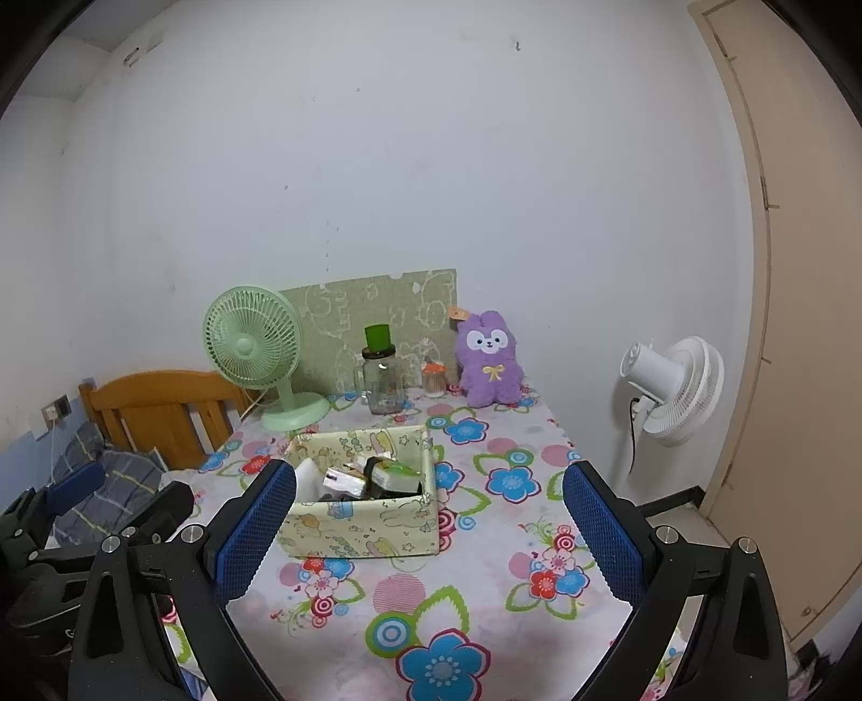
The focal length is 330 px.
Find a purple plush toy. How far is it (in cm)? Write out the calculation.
Pixel: (492, 376)
Endpoints: (459, 363), (515, 354)
Span in the image = sqrt((515 - 459)**2 + (363 - 354)**2) = 57 px
Physical span ~ 12.3 cm
Depth = focal length * physical span / span in the image = 330 * 12.3 / 57 = 71.2 cm
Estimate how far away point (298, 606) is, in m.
0.278
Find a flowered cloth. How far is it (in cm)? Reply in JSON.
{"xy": [513, 612], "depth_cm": 26.1}
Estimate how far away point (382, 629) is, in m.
0.256
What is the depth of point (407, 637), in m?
0.246
